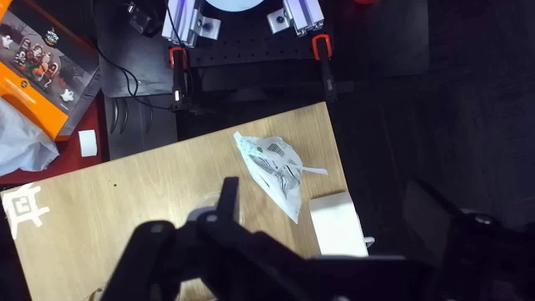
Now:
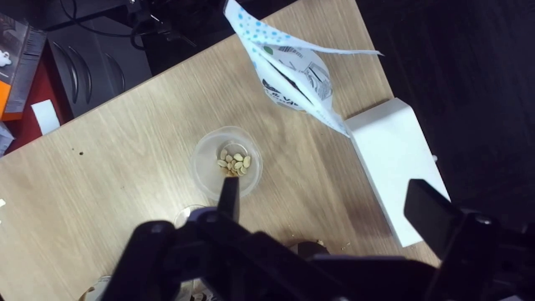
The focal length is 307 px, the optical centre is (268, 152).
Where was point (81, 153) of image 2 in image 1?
[115, 184]
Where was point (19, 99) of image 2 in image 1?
[71, 126]
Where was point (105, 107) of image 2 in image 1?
[141, 156]
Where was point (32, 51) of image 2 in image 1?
[90, 93]
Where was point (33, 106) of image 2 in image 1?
[80, 132]
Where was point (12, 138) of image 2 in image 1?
[57, 154]
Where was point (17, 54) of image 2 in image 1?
[79, 95]
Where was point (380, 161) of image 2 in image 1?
[326, 236]
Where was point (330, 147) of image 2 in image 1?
hidden
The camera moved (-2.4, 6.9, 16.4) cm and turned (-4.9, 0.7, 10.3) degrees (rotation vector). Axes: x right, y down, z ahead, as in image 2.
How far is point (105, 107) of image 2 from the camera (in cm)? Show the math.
Same point in image 1: (141, 156)
Lens distortion: small
Corrected for the turn = (141, 156) rotated by (4.9, -0.7, -10.3) degrees = (137, 153)
Shift in y = 153 - 107 = 46 px
Pixels from centre = 153 - 152 = 1 px
Depth = (focal length * move down - pixels from centre * move ahead) / shift = (307 * 6.9 - 1 * 16.4) / 46 = (2118.3 - 16.4) / 46 = 2101.9 / 46 = 45.7 cm
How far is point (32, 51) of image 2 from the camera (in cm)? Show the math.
Same point in image 1: (90, 93)
Lens distortion: small
Corrected for the turn = (90, 93) rotated by (4.9, -0.7, -10.3) degrees = (72, 99)
Shift in y = 99 - 51 = 48 px
Pixels from centre = 99 - 152 = -53 px
Depth = (focal length * move down - pixels from centre * move ahead) / shift = (307 * 6.9 - (-53) * 16.4) / 48 = (2118.3 - (-869.2)) / 48 = 2987.5 / 48 = 62.2 cm
